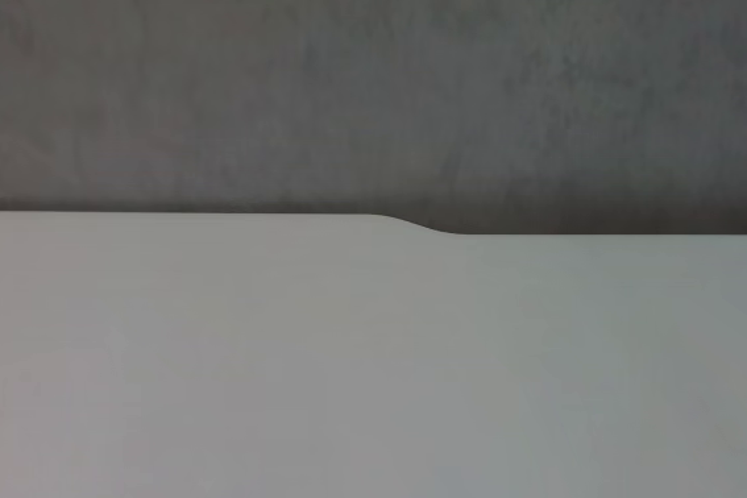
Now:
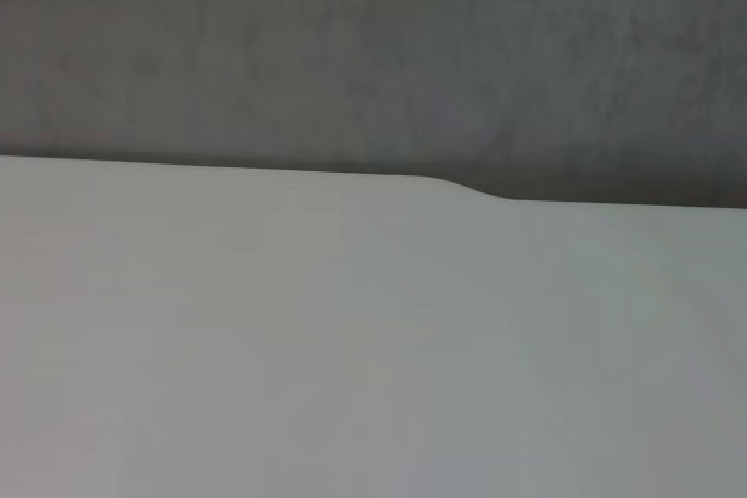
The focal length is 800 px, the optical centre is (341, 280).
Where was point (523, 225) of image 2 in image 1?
[468, 259]
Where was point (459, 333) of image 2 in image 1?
[405, 372]
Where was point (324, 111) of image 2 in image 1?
[271, 153]
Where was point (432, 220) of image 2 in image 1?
[380, 257]
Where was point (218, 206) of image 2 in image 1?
[167, 250]
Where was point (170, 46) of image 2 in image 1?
[115, 96]
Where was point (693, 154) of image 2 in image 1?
[631, 183]
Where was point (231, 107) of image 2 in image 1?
[178, 152]
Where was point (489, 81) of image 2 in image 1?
[430, 120]
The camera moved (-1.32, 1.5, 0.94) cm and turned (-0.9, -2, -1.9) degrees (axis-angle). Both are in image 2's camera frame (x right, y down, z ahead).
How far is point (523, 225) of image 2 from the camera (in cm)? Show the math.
In image 1: (468, 259)
Lens distortion: small
With the camera's turn undone = (468, 259) rotated by (0.9, 2, 1.9) degrees = (498, 251)
Disparity in y = 251 - 225 = 26 px
Pixels from centre = 251 - 280 = -29 px
Depth = (focal length × move down - pixels from centre × move ahead) / disparity = (800 × 1.5 - (-29) × 0.94) / 26 = (1200 - (-27.26)) / 26 = 1227.26 / 26 = 47.2 cm
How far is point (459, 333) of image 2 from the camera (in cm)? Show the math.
In image 1: (405, 372)
Lens distortion: small
With the camera's turn undone = (405, 372) rotated by (0.9, 2, 1.9) degrees = (430, 362)
Disparity in x = 430 - 459 = -29 px
Pixels from centre = 430 - 341 = 89 px
Depth = (focal length × move right - pixels from centre × move ahead) / disparity = (800 × (-1.32) - 89 × 0.94) / (-29) = (-1056 - 83.66) / (-29) = -1139.66 / (-29) = 39.3 cm
